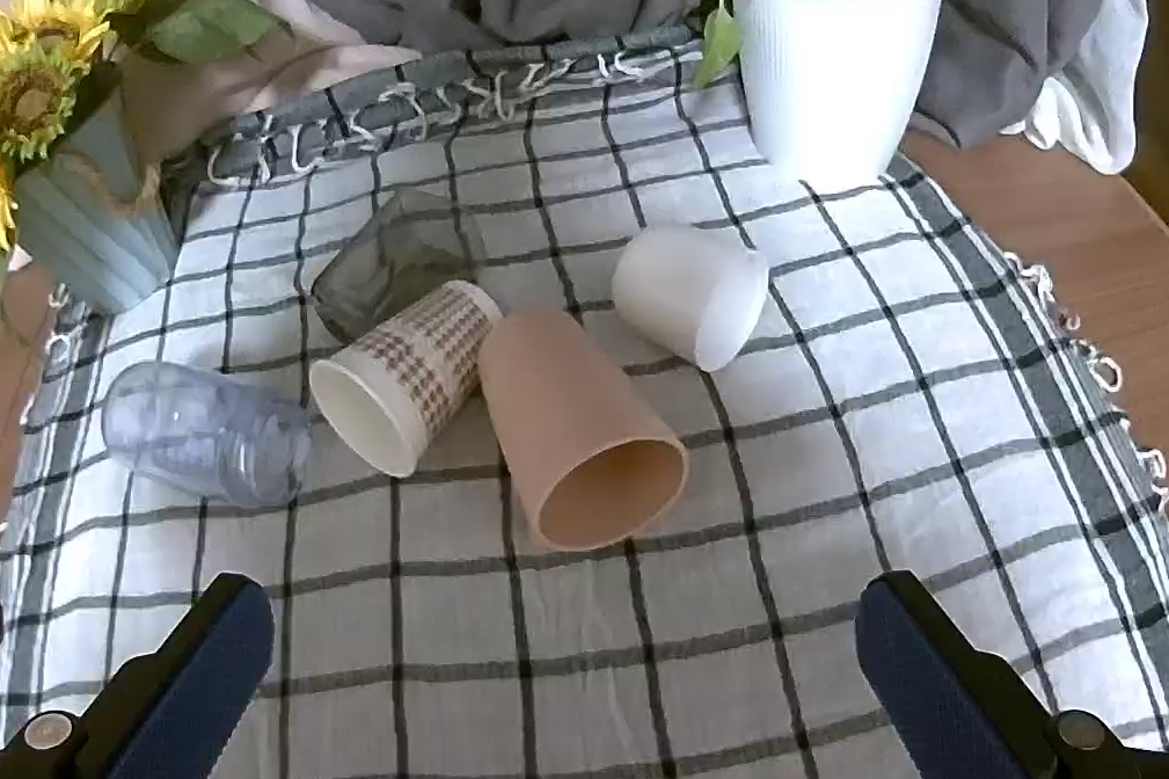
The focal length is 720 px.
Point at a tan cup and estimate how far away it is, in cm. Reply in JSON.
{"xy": [582, 448], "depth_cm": 29.0}
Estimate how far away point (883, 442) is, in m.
0.347
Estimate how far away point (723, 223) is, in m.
0.461
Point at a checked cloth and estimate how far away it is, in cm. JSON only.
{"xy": [510, 772], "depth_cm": 27.6}
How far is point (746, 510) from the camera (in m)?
0.338
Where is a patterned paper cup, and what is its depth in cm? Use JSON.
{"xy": [401, 379], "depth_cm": 33.6}
